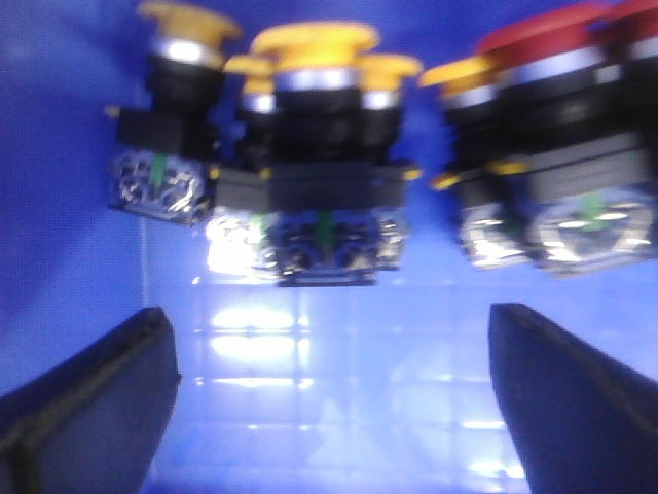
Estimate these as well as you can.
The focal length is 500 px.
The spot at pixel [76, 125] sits 172 mm from the camera.
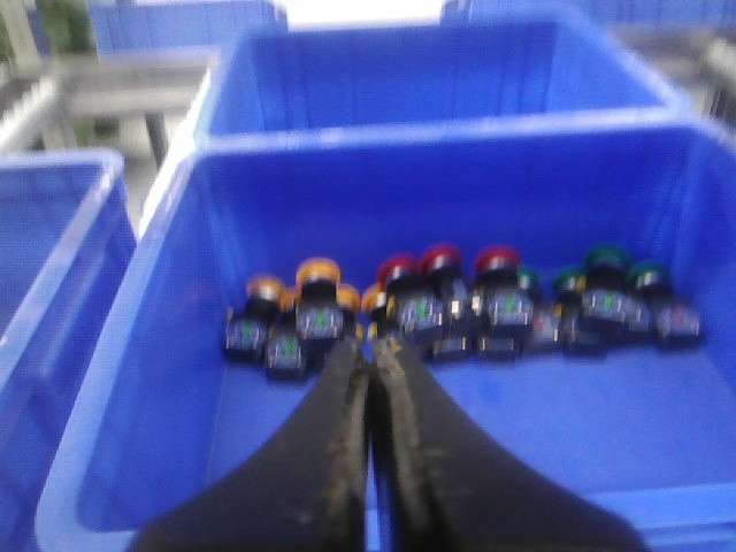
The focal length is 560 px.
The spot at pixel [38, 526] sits 215 mm from the camera.
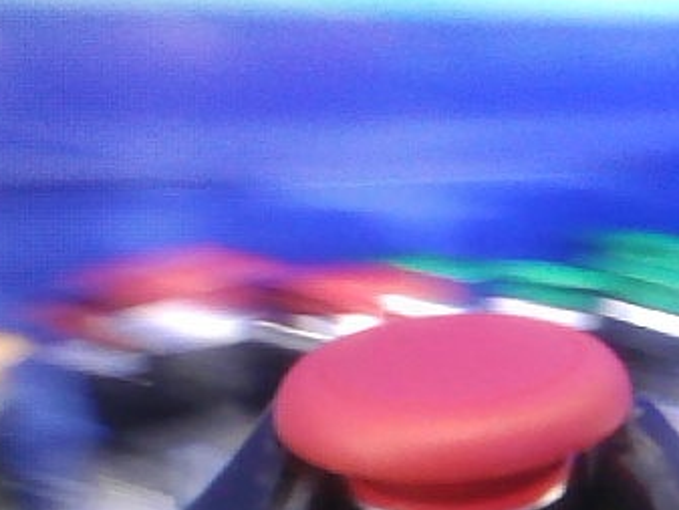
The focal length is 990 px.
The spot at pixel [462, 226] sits 298 mm from the camera.
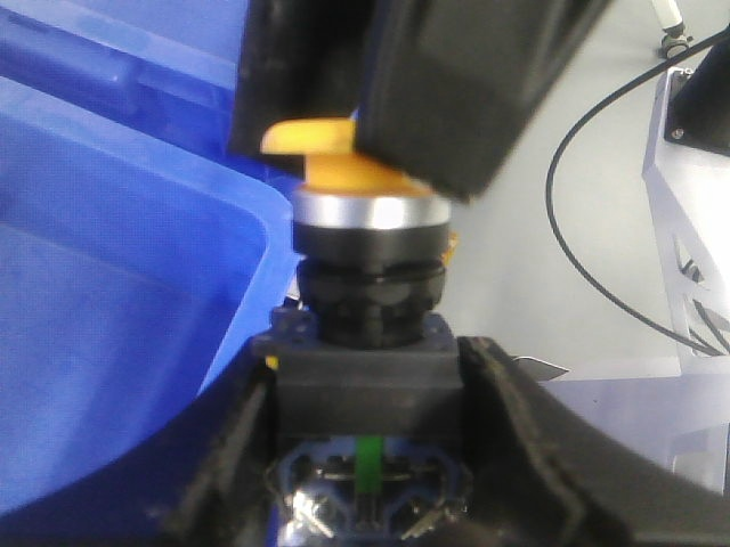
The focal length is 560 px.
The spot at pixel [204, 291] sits 365 mm from the camera.
